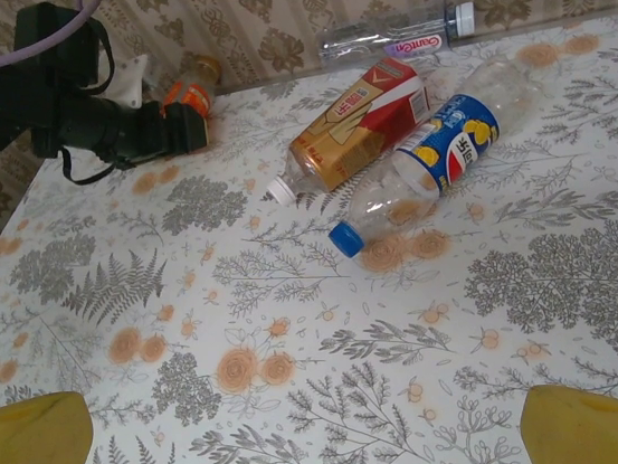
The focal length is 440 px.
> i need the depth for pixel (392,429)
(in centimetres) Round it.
It's about 32 centimetres away.
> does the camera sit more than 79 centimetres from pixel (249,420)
No.
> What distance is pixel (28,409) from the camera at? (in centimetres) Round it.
Depth: 8 centimetres.
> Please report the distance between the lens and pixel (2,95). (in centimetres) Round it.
Close to 35 centimetres.
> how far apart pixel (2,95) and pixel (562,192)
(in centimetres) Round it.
Straight line: 47 centimetres.
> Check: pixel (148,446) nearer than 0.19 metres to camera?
No.
